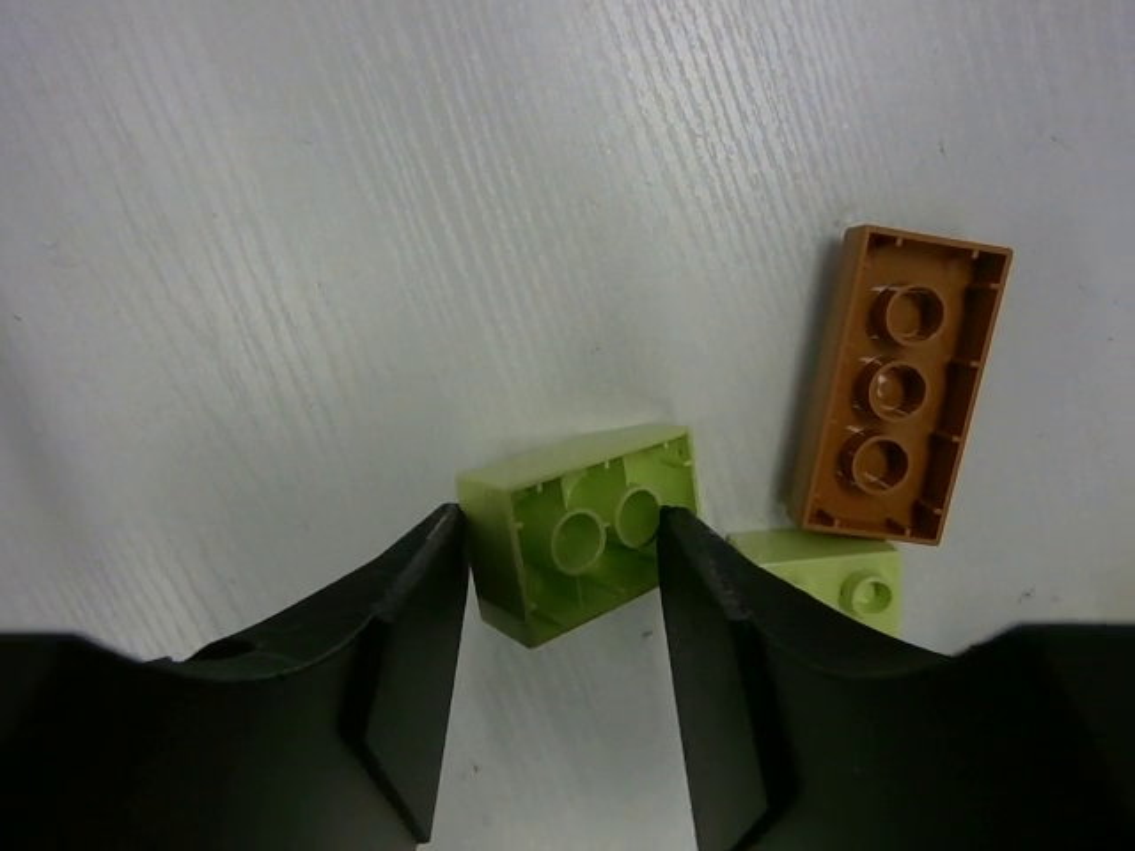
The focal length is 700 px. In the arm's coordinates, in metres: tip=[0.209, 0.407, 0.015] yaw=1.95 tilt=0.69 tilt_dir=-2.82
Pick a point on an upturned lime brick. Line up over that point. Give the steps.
Upturned lime brick: at (571, 511)
Spot straight below the gripper: (561, 520)
Gap right in the picture ≈ 0.002 m
Gap up in the picture ≈ 0.007 m
Picture right, in the arm's axes = (cos(yaw), sin(yaw)) = (cos(1.95), sin(1.95)) = (-0.370, 0.929)
Picture up, in the arm's axes = (-sin(yaw), cos(yaw)) = (-0.929, -0.370)
Move = gap right * picture right + gap up * picture up = 0.002 * (-0.370, 0.929) + 0.007 * (-0.929, -0.370) = (-0.007, -0.001) m
New position = tip + move = (0.209, 0.407) + (-0.007, -0.001) = (0.202, 0.406) m
Distance to move = sqrt((-0.007)^2 + (-0.001)^2) = 0.007 m
Lined up before moving (within 0.02 m)? 0.007 < 0.02, so yes
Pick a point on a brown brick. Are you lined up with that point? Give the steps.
Brown brick: at (900, 380)
Spot straight below the gripper: (561, 520)
Gap right in the picture ≈ 0.073 m
Gap up in the picture ≈ 0.028 m
Picture right, in the arm's axes = (cos(yaw), sin(yaw)) = (cos(1.95), sin(1.95)) = (-0.370, 0.929)
Picture up, in the arm's axes = (-sin(yaw), cos(yaw)) = (-0.929, -0.370)
Move = gap right * picture right + gap up * picture up = 0.073 * (-0.370, 0.929) + 0.028 * (-0.929, -0.370) = (-0.053, 0.057) m
New position = tip + move = (0.209, 0.407) + (-0.053, 0.057) = (0.156, 0.464) m
Distance to move = sqrt((-0.053)^2 + 0.057^2) = 0.078 m
Lined up (within 0.02 m)? 0.078 >= 0.02, so no
